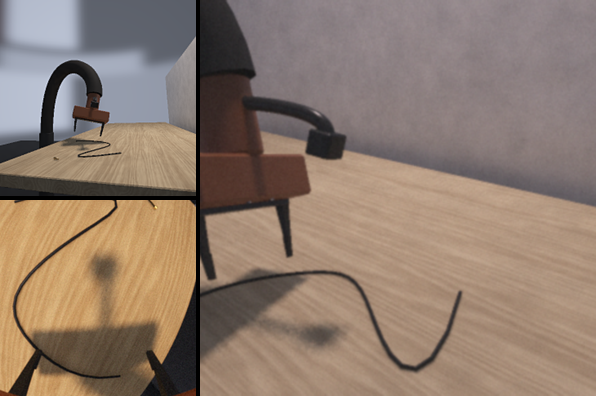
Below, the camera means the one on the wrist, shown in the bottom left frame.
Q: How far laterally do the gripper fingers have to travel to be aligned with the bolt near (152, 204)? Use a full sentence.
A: Compared with the fingertips, the bolt near (152, 204) sits off to the side by 3.6 in right.
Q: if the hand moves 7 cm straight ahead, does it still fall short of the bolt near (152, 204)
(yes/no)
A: Yes.
